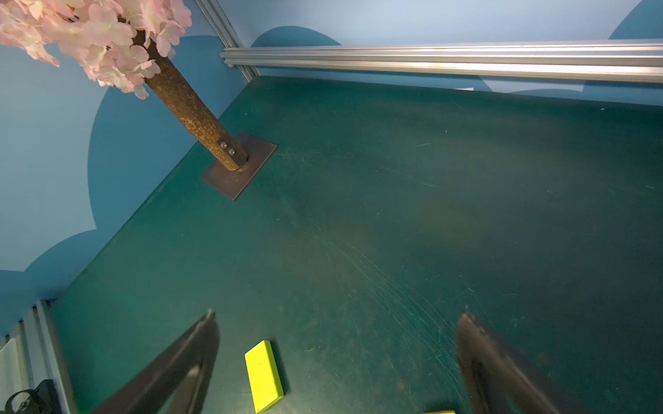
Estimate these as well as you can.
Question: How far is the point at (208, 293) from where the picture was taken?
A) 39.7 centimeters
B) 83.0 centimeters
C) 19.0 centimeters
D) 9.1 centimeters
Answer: A

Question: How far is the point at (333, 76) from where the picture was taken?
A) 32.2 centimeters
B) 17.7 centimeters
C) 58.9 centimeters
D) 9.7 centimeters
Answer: C

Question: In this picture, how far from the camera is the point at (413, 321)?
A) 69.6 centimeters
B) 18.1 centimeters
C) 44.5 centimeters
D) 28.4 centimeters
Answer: D

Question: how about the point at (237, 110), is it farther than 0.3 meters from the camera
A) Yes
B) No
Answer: A

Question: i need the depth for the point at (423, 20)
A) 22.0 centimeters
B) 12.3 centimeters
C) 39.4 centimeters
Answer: C

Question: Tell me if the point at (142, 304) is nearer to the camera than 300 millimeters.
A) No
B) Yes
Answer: A

